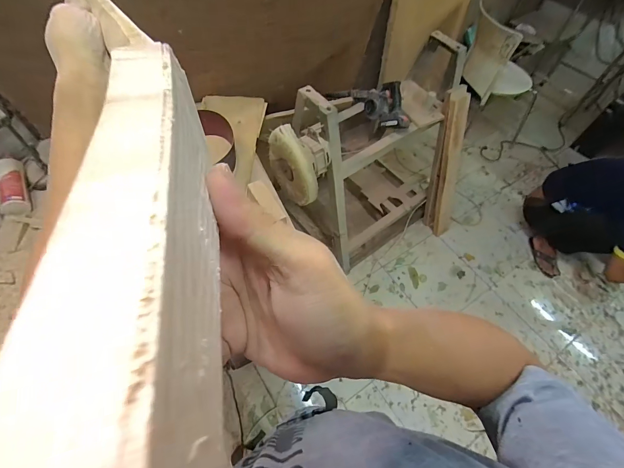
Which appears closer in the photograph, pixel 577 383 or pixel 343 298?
pixel 343 298

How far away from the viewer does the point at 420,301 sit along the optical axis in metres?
1.566

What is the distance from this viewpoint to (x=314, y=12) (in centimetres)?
117.5

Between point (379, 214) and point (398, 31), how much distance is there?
2.909 feet

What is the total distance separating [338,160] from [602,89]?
6.863 feet

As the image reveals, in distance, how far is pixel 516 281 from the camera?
164.7 cm

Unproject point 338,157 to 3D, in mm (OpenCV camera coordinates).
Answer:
(92, -267, 1077)

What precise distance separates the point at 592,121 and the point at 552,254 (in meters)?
1.075

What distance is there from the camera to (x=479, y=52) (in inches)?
67.04

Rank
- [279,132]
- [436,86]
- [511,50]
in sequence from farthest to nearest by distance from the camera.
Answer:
[511,50] → [436,86] → [279,132]

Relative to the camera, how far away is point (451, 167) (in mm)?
1460

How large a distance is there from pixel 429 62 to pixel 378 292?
1054mm

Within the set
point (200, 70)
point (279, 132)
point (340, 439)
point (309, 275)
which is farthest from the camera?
point (200, 70)

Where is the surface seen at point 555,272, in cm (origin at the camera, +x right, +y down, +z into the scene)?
(128.6, 20.3, 163.7)

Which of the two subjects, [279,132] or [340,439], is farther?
[279,132]

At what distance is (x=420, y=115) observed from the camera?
1.322 m

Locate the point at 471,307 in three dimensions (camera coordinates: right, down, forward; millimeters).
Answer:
(812, 372, 1574)

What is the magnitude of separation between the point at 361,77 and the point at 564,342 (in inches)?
65.42

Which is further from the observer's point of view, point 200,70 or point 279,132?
point 200,70

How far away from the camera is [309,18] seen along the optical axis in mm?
1185

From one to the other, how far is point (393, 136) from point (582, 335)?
1379 millimetres

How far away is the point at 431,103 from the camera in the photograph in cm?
127.0

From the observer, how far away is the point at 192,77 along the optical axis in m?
1.137
